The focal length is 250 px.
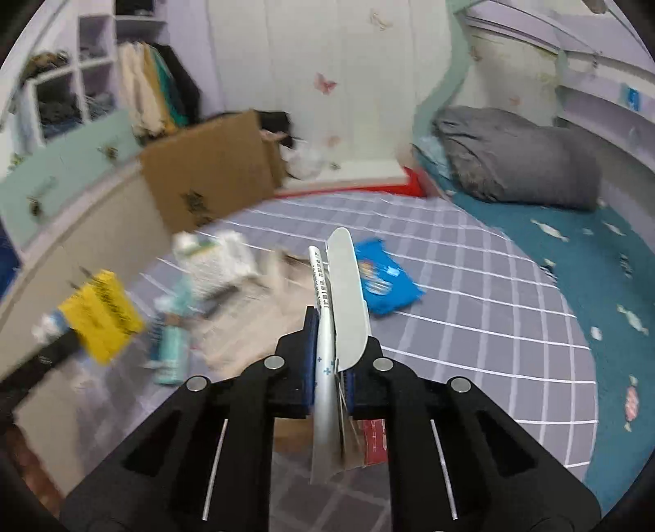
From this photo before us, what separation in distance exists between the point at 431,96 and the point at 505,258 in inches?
52.28

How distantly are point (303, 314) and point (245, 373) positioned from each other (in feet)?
0.44

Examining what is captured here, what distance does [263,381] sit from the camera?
0.224 feet

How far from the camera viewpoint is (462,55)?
940 millimetres

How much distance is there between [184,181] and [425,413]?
1016 millimetres

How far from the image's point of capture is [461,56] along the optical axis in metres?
0.95

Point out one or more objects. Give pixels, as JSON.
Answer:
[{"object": "flattened red-and-white box", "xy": [376, 442]}]

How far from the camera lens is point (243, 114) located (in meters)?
0.84

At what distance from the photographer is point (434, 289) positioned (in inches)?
8.86

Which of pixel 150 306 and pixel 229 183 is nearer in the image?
pixel 150 306

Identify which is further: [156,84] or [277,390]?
[156,84]

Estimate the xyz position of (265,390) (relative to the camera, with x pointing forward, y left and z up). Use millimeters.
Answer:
(65, 19, -41)

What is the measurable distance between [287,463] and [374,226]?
27.8 cm

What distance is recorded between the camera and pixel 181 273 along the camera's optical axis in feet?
0.97

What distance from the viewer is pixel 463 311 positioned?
199 millimetres

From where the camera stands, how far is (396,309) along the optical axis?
0.707 feet

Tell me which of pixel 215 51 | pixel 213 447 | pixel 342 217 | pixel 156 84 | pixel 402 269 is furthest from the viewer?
pixel 215 51

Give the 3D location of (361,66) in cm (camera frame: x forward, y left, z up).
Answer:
(109.7, -17.4, 101.9)
